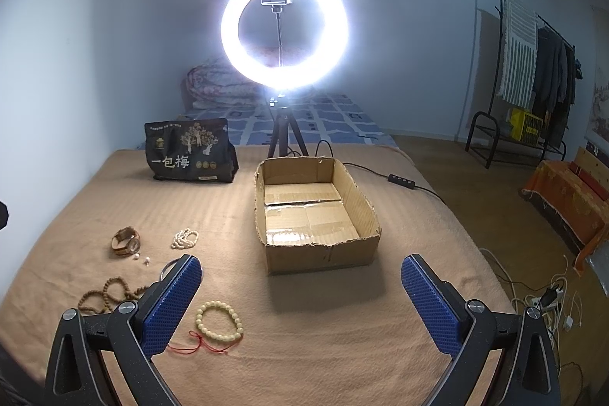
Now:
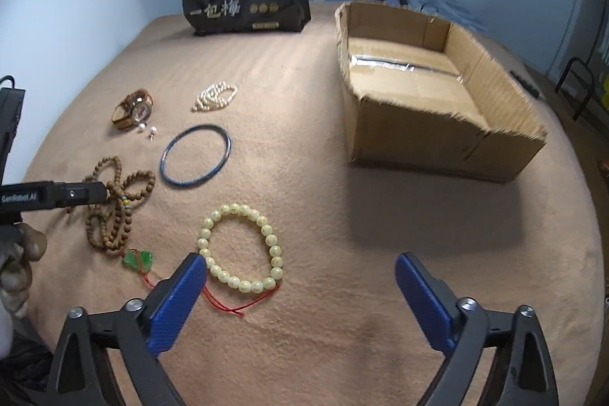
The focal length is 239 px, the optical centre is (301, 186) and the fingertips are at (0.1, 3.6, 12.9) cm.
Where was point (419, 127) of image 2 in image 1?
[294, 254]
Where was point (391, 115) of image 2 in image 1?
[280, 251]
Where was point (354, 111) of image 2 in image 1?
[264, 251]
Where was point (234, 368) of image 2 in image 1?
[227, 381]
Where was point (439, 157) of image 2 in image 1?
[314, 263]
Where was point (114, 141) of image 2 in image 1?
[115, 263]
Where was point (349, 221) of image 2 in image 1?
[272, 303]
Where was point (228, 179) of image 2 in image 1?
[205, 289]
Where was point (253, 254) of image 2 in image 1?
[226, 324]
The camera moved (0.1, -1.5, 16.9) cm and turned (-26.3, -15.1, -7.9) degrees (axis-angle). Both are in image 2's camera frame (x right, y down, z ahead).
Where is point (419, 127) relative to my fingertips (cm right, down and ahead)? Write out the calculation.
Match in image 1: (294, 254)
Lens distortion: too large to triangulate
Depth by eye ≈ 12.5 cm
Right of the camera ≈ 6.9 cm
Down from the camera ≈ -3.5 cm
Offset = (right, down, depth) - fingertips = (6.9, -3.5, 12.5) - (0.1, 3.6, 12.9) = (6.8, -7.1, -0.4) cm
Between the fingers? no
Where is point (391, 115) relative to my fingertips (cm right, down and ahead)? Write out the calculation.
Match in image 1: (280, 251)
Lens distortion: too large to triangulate
Depth by eye ≈ 12.3 cm
Right of the camera ≈ 5.0 cm
Down from the camera ≈ -4.0 cm
Offset = (right, down, depth) - fingertips = (5.0, -4.0, 12.3) - (0.1, 3.6, 12.9) = (4.9, -7.6, -0.6) cm
Between the fingers? no
